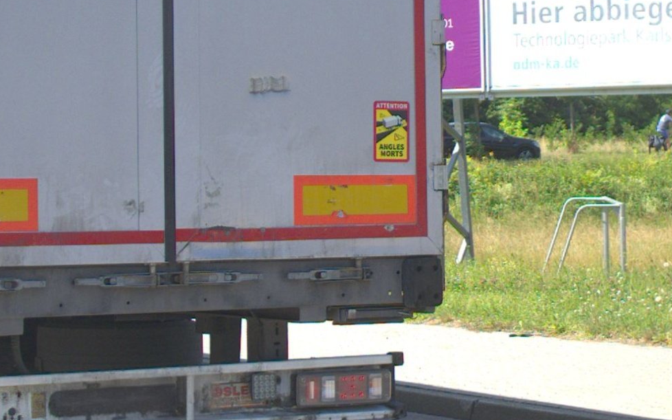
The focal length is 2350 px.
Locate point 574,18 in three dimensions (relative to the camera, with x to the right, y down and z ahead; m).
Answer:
(3.57, -2.85, 35.32)

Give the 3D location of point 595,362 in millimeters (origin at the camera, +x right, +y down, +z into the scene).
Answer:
(1677, 979, 15260)

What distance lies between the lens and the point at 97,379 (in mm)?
10496

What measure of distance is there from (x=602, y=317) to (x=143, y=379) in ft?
23.7

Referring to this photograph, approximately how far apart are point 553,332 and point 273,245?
8353mm

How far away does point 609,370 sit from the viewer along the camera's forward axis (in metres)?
14.6

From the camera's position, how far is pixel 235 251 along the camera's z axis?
8.85m

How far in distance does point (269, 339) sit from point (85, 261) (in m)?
1.65

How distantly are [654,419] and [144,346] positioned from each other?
10.5ft

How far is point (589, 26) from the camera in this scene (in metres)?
35.3

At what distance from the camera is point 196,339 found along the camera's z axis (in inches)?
422

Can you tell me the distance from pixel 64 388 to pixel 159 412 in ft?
5.57

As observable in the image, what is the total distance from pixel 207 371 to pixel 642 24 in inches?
998

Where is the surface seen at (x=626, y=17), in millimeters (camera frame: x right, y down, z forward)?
(4328, -2855, 35074)

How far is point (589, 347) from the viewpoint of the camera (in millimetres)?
16119

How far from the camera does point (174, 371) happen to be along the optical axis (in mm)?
10383

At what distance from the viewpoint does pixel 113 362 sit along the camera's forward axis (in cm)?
1046

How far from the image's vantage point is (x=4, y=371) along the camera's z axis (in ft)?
41.0
